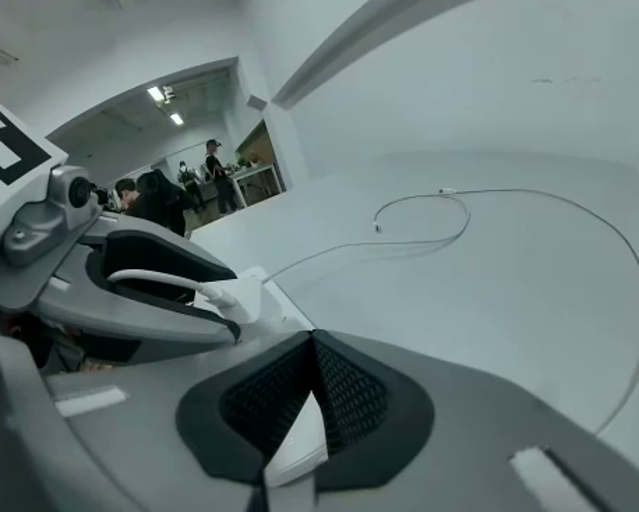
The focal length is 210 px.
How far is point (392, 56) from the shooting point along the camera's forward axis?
29.37 inches

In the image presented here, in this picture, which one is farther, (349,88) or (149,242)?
(349,88)

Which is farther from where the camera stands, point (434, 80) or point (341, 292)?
point (434, 80)

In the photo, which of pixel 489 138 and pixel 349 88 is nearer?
pixel 489 138

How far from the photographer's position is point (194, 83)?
10.014ft

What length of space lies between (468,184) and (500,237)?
0.755ft

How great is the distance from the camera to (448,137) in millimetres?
770

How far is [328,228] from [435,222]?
19.3 centimetres

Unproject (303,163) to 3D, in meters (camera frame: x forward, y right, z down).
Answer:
(2.370, -0.196, -1.113)

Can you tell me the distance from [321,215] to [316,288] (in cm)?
25.3

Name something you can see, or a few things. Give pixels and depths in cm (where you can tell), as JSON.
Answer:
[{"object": "strip", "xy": [290, 435]}, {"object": "thin white cable", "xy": [429, 242]}, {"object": "charger", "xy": [226, 296], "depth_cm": 11.5}]

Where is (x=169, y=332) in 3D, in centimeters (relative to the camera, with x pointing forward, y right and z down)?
(8.2, -6.8, 3.7)

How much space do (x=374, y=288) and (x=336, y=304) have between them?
0.05m

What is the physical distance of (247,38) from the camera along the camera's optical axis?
1.57m

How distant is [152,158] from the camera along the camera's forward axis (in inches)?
159.28

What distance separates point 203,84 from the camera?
3.30 meters

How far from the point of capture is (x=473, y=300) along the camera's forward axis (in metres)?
0.17

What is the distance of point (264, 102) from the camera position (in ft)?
6.59
